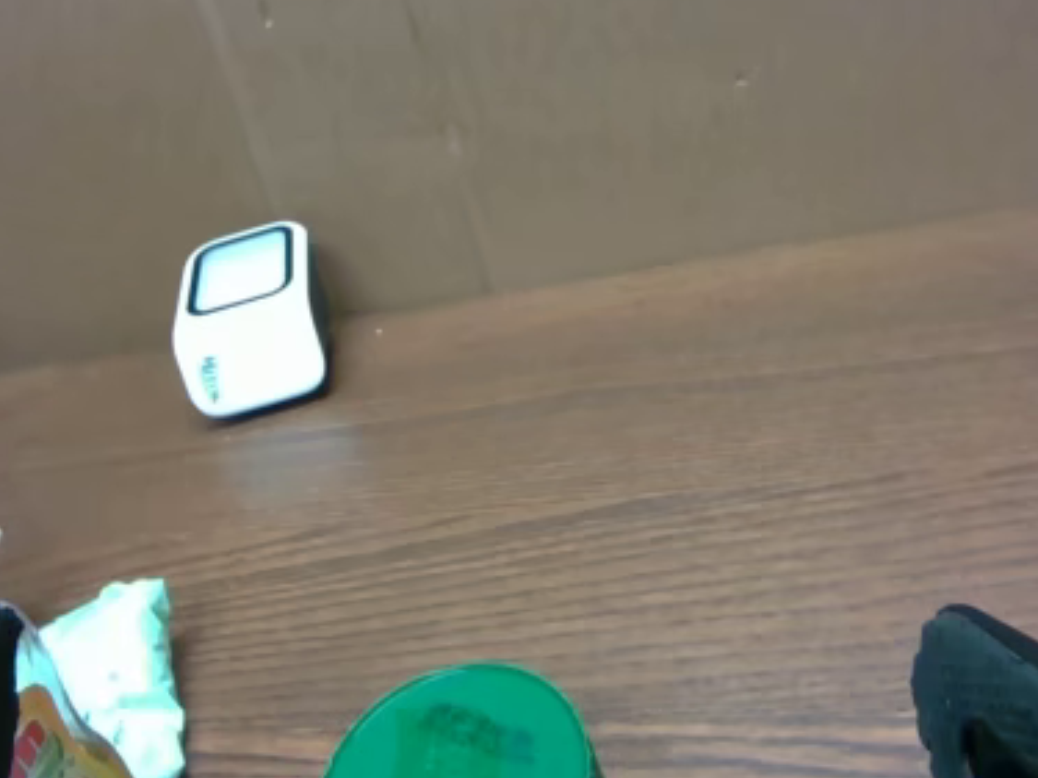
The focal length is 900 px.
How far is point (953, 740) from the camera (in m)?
0.087
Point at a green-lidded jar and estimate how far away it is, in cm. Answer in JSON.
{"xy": [469, 748], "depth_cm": 20.9}
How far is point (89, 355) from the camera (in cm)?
77.3
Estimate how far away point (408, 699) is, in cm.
22.7
